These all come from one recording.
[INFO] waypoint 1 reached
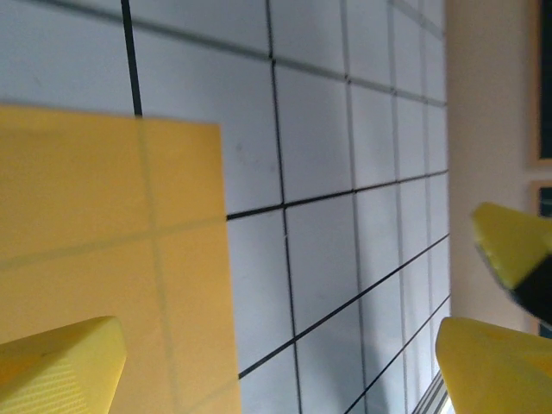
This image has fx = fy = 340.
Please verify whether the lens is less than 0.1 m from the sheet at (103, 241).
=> no
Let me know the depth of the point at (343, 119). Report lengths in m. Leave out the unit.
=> 0.299
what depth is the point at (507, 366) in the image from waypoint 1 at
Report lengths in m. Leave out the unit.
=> 0.067
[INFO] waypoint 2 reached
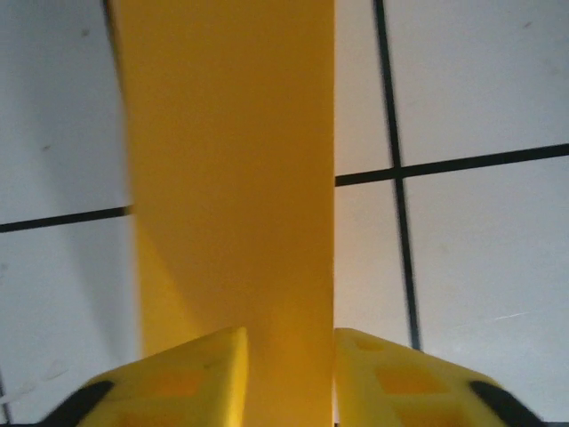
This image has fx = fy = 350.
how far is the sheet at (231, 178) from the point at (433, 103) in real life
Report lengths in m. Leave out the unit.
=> 0.076
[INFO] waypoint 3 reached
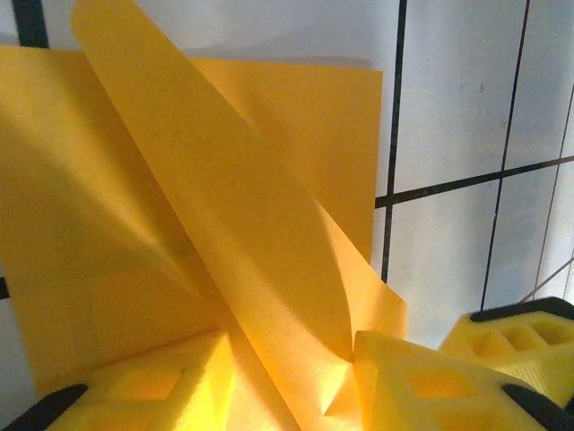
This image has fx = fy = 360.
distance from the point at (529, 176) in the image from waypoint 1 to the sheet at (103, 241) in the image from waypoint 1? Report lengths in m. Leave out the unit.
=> 0.594
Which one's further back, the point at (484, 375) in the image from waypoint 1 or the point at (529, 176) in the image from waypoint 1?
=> point at (529, 176) in the image from waypoint 1
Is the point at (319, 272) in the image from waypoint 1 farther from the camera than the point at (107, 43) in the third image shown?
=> yes
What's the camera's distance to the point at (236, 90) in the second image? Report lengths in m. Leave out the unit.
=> 0.128
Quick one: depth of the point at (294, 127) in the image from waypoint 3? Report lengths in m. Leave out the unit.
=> 0.093
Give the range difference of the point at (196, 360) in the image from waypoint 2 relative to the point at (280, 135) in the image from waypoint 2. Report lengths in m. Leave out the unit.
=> -0.056
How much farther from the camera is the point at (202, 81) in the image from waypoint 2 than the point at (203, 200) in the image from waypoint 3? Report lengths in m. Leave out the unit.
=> 0.061
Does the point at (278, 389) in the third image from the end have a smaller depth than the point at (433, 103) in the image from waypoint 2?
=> no
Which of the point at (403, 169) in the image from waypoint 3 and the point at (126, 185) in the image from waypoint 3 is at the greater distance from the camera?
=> point at (403, 169) in the image from waypoint 3
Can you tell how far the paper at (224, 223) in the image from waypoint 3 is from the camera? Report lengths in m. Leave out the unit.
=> 0.071
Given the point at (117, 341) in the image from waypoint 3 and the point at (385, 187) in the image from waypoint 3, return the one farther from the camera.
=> point at (385, 187) in the image from waypoint 3
